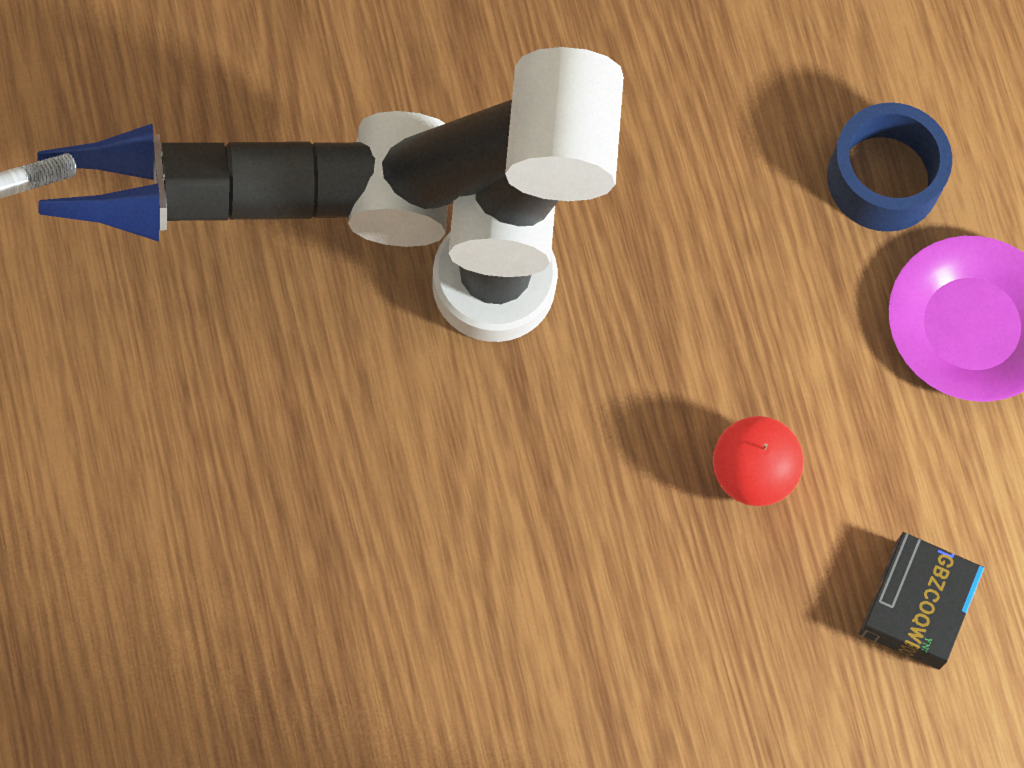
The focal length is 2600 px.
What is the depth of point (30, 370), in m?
2.104
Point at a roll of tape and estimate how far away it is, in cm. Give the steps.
Pixel: (904, 131)
Edge pixels: (860, 224), (917, 109)
Size in the image = sqrt((917 - 860)^2 + (224 - 109)^2) = 128 px
Physical size: about 10.7 cm
Depth = focal length * physical size / size in the image = 2600 * 10.7 / 128 = 217.3 cm
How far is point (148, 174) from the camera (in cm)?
207.1
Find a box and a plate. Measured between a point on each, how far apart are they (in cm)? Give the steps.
Box: at (921, 600), depth: about 205.0 cm
Plate: at (963, 317), depth: about 215.8 cm
Offset across the image: about 23.1 cm
Depth offset = 215.8 - 205.0 = 10.8 cm
Total distance = sqrt(offset across the image^2 + depth offset^2) = sqrt(23.1^2 + 10.8^2) = 25.5 cm
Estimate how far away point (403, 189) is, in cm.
201.2
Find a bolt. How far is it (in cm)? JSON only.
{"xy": [37, 174], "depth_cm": 201.9}
